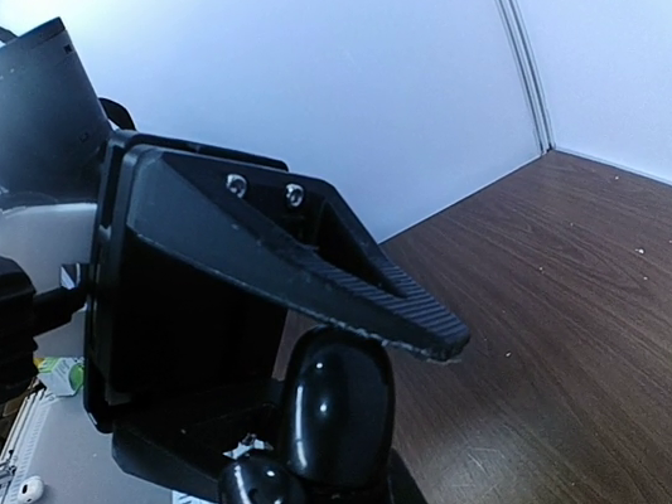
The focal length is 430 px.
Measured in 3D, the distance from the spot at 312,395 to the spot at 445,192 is 782 mm.
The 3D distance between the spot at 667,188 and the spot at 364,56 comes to 553 mm.
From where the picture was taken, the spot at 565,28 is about 616 mm away.
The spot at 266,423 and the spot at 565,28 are 791 mm apart.
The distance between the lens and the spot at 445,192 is 817 mm.
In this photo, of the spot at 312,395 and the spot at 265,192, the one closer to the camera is the spot at 312,395.
